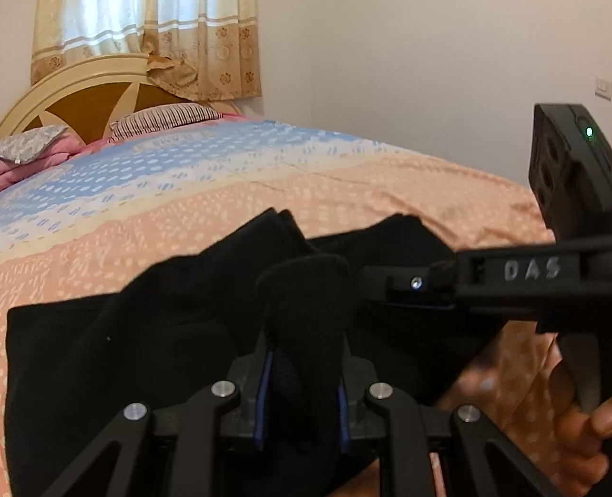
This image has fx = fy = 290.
Does the gap between the lens and the white wall at pixel 454,78 exceed 2m? Write 1 for yes and 0 for no. 0
What is the distance between the camera and the spot at 372,19? Tell me briefly. About 1.3m.
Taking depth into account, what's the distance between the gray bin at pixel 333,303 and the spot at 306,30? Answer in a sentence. I'd need a view that shows the gray bin, and this one doesn't.
